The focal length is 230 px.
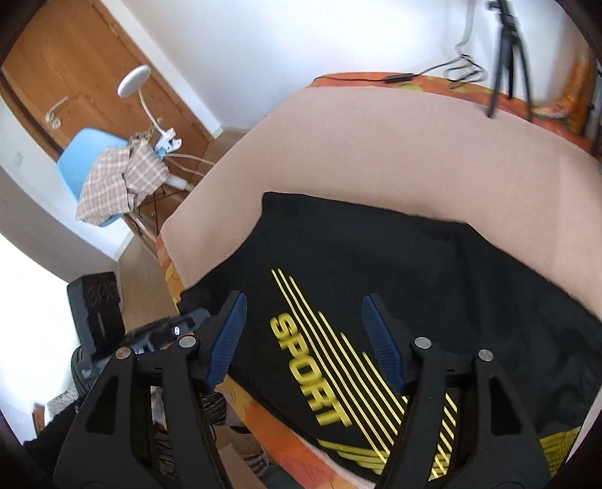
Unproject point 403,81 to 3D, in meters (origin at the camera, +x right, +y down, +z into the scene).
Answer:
(0.217, -0.330, 0.368)

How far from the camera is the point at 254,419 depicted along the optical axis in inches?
7.11

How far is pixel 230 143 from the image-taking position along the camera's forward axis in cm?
140.5

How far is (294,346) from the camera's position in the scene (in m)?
0.201

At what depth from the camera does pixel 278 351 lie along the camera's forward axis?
20.4 cm

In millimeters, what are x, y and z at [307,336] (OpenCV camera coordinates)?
(6, 93, 202)

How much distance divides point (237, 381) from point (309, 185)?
0.266 metres

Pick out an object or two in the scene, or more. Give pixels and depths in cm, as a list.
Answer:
- checked cloth [113,169]: 52.7 cm

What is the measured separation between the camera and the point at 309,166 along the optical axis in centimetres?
34.4

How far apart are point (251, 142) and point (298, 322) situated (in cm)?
41.4

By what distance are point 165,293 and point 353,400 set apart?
1109mm

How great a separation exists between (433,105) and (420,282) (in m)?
0.315

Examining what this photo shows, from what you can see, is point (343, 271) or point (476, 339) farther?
point (343, 271)

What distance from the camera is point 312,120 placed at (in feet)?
1.373

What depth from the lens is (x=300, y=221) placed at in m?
0.271

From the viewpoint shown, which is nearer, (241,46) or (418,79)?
(418,79)

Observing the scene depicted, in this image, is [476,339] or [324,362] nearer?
[476,339]

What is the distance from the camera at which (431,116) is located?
0.944 feet
